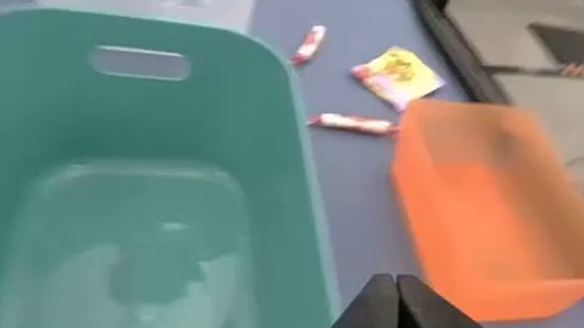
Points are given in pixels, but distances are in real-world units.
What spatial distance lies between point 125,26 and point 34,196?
0.131m

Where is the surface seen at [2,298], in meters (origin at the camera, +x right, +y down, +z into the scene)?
(-0.169, 0.080, 0.304)

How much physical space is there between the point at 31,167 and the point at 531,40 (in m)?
2.725

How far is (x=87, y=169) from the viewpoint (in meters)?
0.378

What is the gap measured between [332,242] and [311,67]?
22.5 centimetres

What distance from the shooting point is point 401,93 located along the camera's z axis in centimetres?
52.3

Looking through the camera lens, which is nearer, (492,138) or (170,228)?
(170,228)

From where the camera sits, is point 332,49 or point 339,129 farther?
point 332,49

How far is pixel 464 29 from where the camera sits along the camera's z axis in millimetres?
2492

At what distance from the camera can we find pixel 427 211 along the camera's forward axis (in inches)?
14.37

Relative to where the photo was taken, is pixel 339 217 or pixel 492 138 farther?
pixel 492 138

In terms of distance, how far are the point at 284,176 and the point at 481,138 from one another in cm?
22.8

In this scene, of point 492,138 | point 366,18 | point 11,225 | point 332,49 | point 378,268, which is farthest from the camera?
point 366,18

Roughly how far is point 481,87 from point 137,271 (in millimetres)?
408

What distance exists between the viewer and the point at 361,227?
0.394m

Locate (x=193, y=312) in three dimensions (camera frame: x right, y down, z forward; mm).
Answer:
(-62, 95, 316)

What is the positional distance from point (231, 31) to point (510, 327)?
0.290 m

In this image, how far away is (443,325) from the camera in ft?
0.245

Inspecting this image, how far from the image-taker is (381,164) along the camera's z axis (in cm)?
45.0

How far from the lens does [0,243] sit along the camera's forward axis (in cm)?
31.5

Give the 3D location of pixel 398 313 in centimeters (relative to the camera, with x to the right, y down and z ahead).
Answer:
(1.8, 2.6, 8.1)

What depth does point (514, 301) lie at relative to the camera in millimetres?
314

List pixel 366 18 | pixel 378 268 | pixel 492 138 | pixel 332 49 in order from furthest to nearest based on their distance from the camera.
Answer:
pixel 366 18
pixel 332 49
pixel 492 138
pixel 378 268
